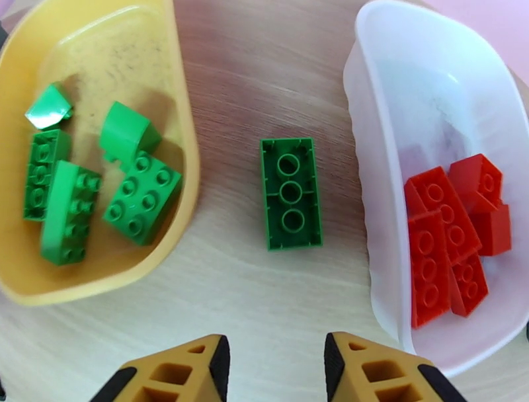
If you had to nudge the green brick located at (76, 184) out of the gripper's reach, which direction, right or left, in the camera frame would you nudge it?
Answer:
Left
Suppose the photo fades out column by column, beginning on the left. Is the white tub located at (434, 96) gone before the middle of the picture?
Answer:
No
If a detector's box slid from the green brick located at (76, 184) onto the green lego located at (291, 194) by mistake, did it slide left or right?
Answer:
Right
